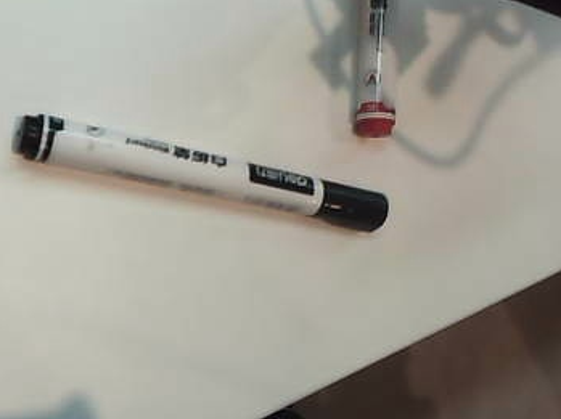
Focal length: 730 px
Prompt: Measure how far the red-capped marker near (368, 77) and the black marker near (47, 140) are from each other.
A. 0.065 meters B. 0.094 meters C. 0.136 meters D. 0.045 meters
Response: C

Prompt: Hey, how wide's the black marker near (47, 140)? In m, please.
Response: 0.015 meters

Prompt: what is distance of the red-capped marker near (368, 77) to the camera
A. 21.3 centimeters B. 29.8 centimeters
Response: B

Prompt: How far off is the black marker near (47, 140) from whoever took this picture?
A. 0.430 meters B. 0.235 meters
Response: B

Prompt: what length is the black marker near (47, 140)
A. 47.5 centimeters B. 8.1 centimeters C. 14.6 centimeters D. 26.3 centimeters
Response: C

